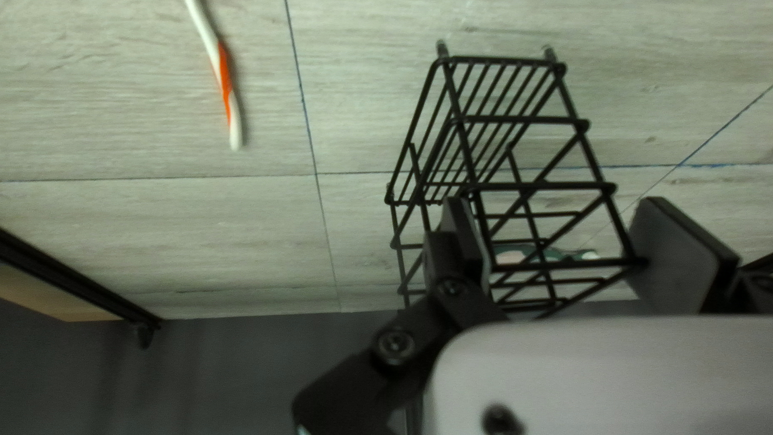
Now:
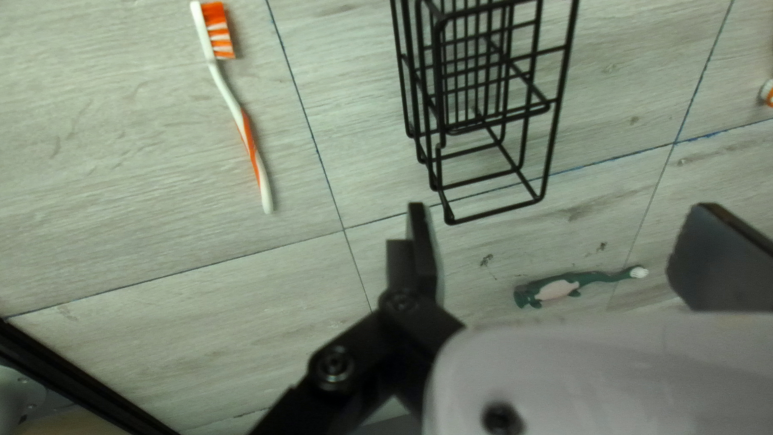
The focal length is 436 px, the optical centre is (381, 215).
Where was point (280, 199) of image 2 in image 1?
[250, 136]
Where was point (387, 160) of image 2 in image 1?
[379, 124]
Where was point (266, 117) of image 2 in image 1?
[248, 55]
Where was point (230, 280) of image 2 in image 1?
[185, 195]
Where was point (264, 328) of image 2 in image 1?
[216, 236]
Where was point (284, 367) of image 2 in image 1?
[231, 267]
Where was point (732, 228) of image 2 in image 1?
on the gripper
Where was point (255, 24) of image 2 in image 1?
out of view
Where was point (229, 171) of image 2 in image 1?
[196, 99]
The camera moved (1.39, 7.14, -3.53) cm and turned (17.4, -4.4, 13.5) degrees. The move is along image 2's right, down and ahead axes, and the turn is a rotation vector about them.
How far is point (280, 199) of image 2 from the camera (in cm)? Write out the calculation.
In image 1: (250, 136)
Lens distortion: small
Corrected for the turn = (250, 136) rotated by (-17.4, 4.4, -13.5) degrees = (287, 297)
Parallax in y = 297 - 199 = 98 px
Pixels from centre = 297 - 215 = 82 px
Depth = (focal length * move down - pixels from centre * move ahead) / parallax = (436 * 7.14 - 82 * (-3.53)) / 98 = (3113.04 - (-289.46)) / 98 = 3402.5 / 98 = 34.7 cm
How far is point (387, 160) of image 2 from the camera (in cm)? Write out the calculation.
In image 1: (379, 124)
Lens distortion: small
Corrected for the turn = (379, 124) rotated by (-17.4, 4.4, -13.5) degrees = (407, 256)
Parallax in y = 256 - 160 = 96 px
Pixels from centre = 256 - 215 = 41 px
Depth = (focal length * move down - pixels from centre * move ahead) / parallax = (436 * 7.14 - 41 * (-3.53)) / 96 = (3113.04 - (-144.73)) / 96 = 3257.77 / 96 = 33.9 cm
